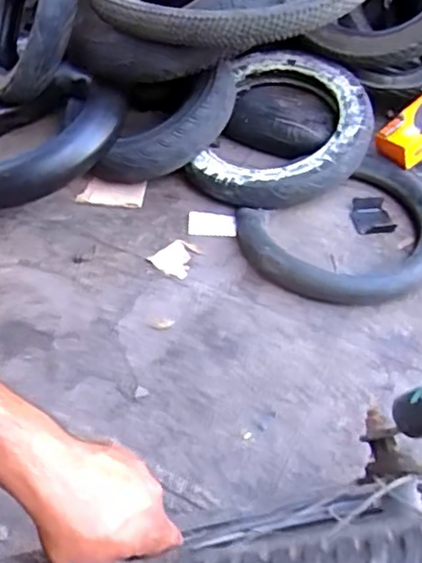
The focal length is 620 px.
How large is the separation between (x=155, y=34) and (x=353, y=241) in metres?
0.466

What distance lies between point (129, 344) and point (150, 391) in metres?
0.078

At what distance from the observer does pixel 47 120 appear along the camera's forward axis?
1.155 metres

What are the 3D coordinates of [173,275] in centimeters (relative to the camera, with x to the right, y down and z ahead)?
(-5.9, -1.0, 97.9)

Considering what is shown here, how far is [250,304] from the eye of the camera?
94.5 centimetres

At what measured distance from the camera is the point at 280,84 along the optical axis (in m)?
1.193

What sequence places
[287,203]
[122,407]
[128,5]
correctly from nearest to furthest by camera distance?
[122,407]
[128,5]
[287,203]

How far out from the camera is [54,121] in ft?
3.777

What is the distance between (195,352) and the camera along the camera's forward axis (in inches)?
34.79

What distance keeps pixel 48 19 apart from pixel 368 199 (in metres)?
0.623

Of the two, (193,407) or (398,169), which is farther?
(398,169)

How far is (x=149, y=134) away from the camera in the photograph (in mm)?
1026

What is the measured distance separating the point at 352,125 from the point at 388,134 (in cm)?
7.3

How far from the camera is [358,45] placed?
110.8cm

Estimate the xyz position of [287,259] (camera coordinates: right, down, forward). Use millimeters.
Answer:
(115, -35, 944)

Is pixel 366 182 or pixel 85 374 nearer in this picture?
pixel 85 374

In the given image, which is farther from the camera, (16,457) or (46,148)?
(46,148)

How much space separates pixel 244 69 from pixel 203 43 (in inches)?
11.12

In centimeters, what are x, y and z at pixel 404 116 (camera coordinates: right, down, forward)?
(34.7, -29.8, 110.1)

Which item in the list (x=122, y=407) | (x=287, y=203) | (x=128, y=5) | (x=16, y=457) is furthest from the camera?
(x=287, y=203)

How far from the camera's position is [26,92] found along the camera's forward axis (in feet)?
3.499

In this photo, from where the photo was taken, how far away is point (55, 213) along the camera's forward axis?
3.533 feet

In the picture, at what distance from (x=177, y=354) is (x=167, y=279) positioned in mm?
143
